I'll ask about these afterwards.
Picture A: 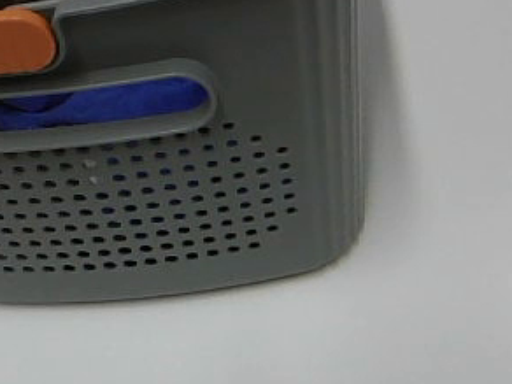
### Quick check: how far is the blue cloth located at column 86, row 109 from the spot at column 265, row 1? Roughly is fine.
Approx. 9 cm

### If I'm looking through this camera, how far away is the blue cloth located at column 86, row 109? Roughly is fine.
Approx. 36 cm

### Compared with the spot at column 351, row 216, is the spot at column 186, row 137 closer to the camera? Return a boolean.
True

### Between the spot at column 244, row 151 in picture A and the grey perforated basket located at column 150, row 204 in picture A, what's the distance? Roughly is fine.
Approx. 5 cm

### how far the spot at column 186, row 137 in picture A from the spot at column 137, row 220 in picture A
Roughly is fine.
Approx. 6 cm

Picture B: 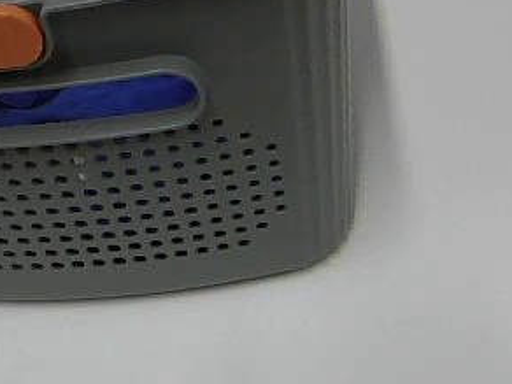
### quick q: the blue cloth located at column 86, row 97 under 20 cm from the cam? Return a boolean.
False

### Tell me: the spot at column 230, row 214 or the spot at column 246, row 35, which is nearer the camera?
The spot at column 246, row 35

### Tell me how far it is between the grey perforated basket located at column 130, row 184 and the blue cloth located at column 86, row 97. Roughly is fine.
Approx. 5 cm

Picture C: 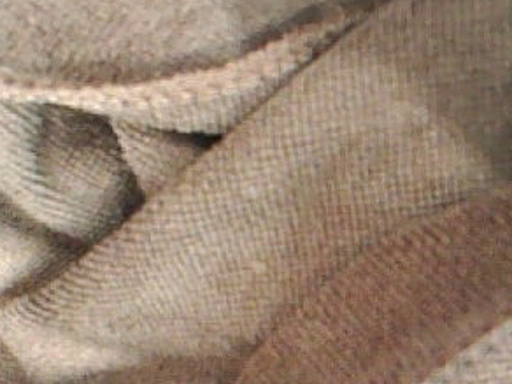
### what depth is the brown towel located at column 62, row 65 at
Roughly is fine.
Approx. 13 cm

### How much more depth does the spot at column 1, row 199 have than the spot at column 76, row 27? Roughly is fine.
Approx. 2 cm

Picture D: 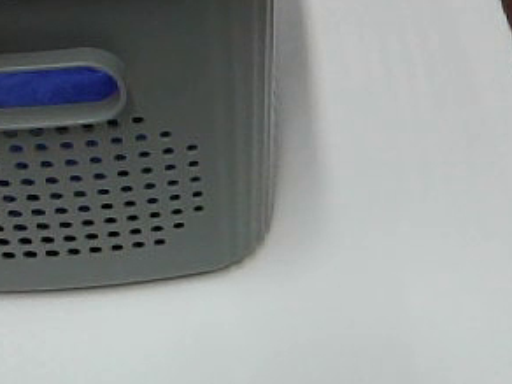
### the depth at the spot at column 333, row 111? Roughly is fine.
Approx. 53 cm

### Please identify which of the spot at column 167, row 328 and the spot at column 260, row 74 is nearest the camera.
The spot at column 260, row 74

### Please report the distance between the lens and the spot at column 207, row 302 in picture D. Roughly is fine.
Approx. 44 cm

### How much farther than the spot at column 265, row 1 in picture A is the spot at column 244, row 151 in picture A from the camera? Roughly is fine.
Approx. 6 cm

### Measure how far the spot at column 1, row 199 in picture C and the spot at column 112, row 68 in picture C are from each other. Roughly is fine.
Approx. 4 cm

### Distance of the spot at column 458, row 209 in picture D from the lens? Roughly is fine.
Approx. 47 cm

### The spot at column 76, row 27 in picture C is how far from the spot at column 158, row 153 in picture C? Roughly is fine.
Approx. 2 cm

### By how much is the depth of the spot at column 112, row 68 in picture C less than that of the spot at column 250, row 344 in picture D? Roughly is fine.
29 cm

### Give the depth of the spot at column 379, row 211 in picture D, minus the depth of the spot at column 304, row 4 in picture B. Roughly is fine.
15 cm

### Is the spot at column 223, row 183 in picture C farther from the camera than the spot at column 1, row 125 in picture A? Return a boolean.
False

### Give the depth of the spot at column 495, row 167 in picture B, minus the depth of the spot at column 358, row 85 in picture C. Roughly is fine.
36 cm

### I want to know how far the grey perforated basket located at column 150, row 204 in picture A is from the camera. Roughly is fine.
Approx. 40 cm

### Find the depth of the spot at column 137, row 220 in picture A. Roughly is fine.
Approx. 41 cm

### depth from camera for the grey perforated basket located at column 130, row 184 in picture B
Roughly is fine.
Approx. 38 cm

